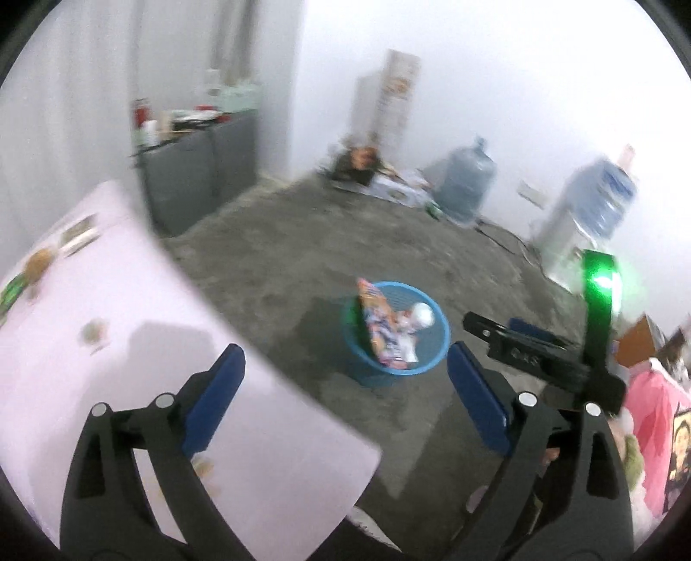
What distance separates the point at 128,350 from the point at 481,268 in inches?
47.43

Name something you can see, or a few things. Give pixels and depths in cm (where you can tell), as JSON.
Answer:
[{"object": "green wrapper", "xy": [11, 292]}, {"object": "pink-covered table", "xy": [107, 301]}, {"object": "colourful snack bag", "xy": [380, 328], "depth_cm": 51.9}, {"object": "blue basket", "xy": [441, 341], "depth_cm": 57.3}]

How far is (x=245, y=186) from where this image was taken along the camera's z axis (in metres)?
1.176

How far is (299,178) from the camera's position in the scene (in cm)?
136.6

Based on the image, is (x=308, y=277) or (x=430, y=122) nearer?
(x=308, y=277)

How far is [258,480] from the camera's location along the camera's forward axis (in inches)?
5.42

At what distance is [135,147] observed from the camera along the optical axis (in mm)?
668

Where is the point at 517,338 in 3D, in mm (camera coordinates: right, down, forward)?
(114, 43, 148)

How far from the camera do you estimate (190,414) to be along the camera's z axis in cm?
6.2

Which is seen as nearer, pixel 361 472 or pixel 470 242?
pixel 361 472

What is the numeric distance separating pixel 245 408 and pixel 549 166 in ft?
5.098

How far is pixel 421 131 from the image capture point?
4.116 ft

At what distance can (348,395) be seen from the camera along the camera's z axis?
642mm

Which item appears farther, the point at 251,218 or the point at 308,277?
the point at 251,218

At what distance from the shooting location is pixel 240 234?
3.275 feet

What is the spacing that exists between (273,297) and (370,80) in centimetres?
132.1

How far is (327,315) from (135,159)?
0.935m

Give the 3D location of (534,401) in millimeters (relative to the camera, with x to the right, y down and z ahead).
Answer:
(60, 41, 62)
